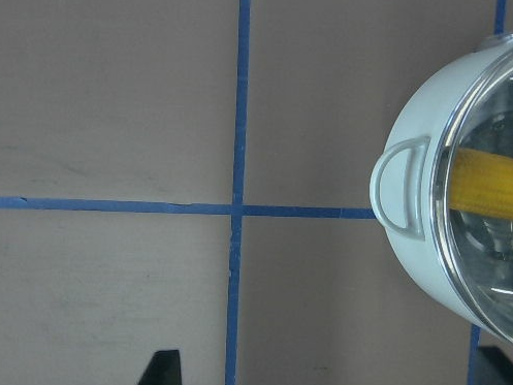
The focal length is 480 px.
To face the corn head-on, the arm should shift in its camera frame up.
Along the camera's viewing axis, the corn is 39.6 centimeters out.
To be in line with the corn, the fingertips should slide 16.5 centimeters right.
